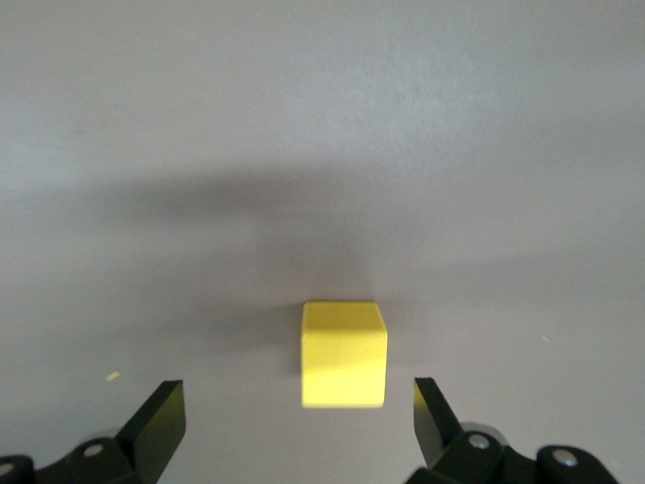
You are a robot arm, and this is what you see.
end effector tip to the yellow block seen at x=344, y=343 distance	7 cm
